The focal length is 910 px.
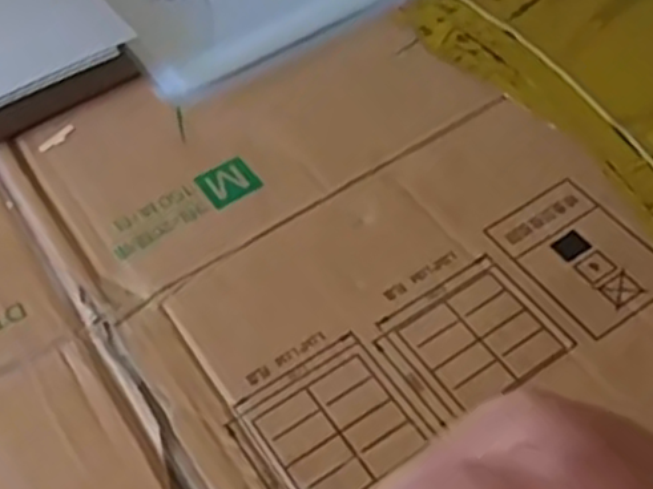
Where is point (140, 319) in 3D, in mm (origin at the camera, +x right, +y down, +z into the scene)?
(-104, 41, 511)

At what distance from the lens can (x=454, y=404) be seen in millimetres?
465

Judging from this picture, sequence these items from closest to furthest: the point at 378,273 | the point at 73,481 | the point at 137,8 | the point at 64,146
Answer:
the point at 73,481, the point at 378,273, the point at 64,146, the point at 137,8

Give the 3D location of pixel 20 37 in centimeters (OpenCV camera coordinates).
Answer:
(-22.1, -14.9, 65.3)

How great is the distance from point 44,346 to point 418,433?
0.687 feet

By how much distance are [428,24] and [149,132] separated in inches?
8.55

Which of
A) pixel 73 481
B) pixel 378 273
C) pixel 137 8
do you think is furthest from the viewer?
pixel 137 8

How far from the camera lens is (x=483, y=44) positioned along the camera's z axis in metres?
0.630

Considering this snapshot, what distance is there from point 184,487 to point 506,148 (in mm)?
281

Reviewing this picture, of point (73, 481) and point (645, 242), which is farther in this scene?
point (645, 242)

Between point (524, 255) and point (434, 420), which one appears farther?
point (524, 255)

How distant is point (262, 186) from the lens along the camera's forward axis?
1.854 feet

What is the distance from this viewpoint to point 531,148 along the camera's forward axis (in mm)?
572

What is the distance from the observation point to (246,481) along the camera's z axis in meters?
0.450

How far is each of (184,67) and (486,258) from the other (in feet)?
0.857

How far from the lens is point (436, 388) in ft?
1.545

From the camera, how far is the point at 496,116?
0.583m

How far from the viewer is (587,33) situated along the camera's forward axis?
2.393ft

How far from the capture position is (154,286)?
52.4 centimetres

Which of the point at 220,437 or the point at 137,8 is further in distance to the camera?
the point at 137,8

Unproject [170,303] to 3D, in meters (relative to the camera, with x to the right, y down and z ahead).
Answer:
(-0.087, 0.033, 0.516)

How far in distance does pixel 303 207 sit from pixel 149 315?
11.2 centimetres

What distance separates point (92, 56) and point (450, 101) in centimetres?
25.1
